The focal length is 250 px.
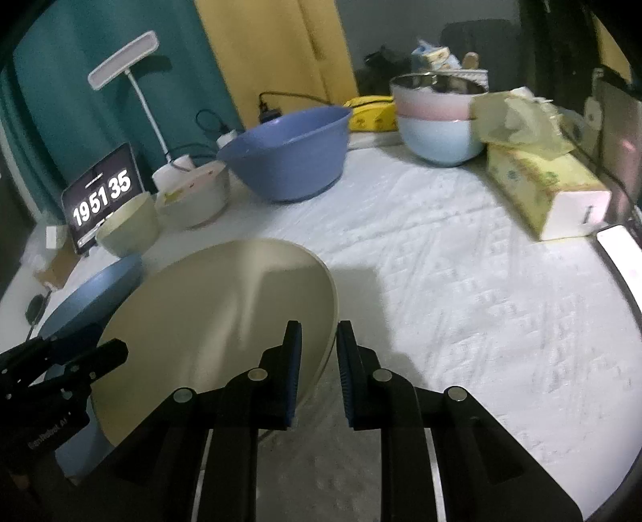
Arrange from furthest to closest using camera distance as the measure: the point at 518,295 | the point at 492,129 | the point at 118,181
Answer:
1. the point at 118,181
2. the point at 492,129
3. the point at 518,295

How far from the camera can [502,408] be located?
0.084 meters

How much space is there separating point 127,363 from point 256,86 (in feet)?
1.452

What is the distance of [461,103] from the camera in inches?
6.91

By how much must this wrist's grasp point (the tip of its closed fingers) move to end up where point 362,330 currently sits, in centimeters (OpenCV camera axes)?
(2.6, 0.6, 1.8)

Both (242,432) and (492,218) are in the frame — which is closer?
(242,432)

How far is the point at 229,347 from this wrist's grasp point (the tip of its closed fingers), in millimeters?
69

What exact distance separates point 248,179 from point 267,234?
6.3cm

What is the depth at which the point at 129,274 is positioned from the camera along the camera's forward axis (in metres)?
0.207

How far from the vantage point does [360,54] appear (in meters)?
0.494

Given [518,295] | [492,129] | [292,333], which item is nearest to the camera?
[292,333]

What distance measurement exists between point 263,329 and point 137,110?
0.522m

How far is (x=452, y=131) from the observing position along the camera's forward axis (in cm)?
20.2

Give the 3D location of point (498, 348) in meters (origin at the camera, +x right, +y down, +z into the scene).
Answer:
(0.104, 0.050, 0.108)

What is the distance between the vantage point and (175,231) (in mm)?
331

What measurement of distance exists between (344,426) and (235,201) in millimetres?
318

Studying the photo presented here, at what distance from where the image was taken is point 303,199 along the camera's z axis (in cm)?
28.3

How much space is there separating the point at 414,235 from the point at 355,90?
33.8cm

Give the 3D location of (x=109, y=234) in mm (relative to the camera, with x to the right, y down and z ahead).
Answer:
(-290, -38, 251)

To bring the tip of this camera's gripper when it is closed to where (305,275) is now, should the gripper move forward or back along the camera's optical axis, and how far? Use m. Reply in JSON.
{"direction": "forward", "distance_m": 0.034}

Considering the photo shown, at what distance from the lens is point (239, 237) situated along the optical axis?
0.867 ft

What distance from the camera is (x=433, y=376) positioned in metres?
0.112

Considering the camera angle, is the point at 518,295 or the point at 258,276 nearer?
the point at 518,295

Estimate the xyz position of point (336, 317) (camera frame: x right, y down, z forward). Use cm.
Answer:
(0.9, 2.8, 12.1)

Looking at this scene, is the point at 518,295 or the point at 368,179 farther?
the point at 368,179

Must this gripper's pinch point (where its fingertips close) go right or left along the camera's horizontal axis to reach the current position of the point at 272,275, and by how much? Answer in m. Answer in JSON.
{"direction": "left", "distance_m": 0.035}

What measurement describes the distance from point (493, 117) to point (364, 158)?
0.646 ft
